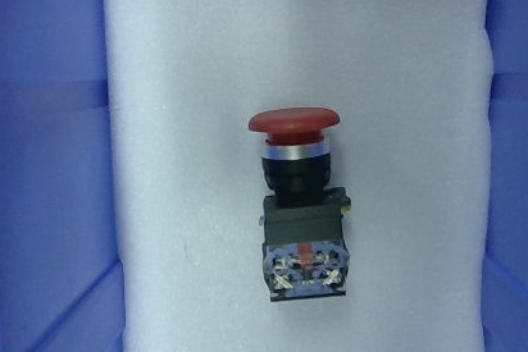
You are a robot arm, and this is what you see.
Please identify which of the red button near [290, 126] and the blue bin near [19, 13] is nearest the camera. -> The nearer to the camera, of the red button near [290, 126] and the blue bin near [19, 13], is the blue bin.
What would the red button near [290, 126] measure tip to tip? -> The longest visible dimension of the red button near [290, 126] is 3.3 centimetres.
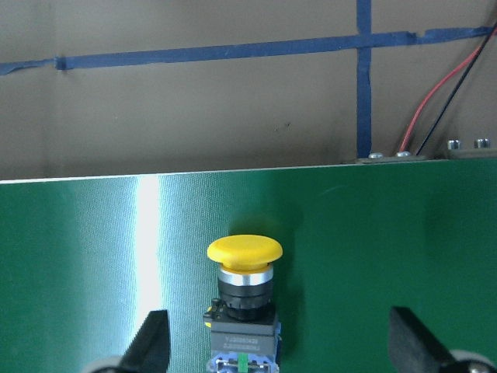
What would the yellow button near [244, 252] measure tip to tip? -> The longest visible dimension of the yellow button near [244, 252] is 4.0 centimetres.
